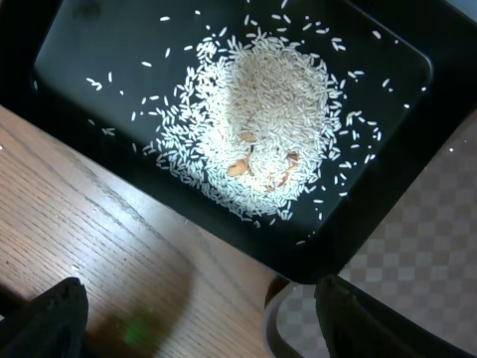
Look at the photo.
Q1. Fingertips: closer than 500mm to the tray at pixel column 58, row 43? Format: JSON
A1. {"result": true}

